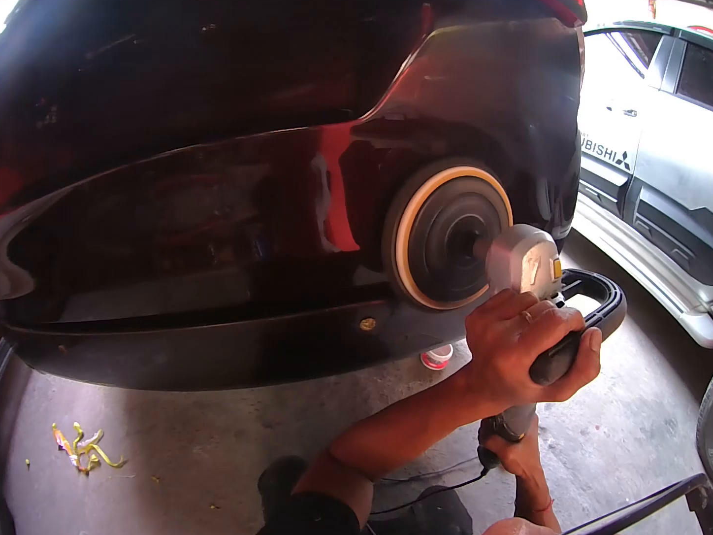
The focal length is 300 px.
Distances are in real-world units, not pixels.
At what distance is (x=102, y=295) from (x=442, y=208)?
4.870 feet

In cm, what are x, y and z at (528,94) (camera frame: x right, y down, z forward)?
(24.6, -25.6, 33.7)

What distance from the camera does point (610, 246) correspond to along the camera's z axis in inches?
53.81

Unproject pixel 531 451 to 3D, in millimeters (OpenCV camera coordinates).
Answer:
(228, 246, 297)

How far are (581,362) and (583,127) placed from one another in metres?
1.940

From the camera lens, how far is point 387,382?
1093 millimetres

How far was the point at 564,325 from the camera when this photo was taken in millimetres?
157

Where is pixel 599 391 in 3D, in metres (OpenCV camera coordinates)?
(1.133, 0.590, 0.991)

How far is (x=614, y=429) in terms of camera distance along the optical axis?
80.3 cm

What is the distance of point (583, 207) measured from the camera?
5.046 feet

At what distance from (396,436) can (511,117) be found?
422 millimetres

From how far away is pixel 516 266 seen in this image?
0.230 metres

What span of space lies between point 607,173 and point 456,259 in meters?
1.605

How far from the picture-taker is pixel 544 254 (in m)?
0.230

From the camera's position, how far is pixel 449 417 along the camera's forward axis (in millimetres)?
246

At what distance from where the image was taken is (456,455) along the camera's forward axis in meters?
0.846
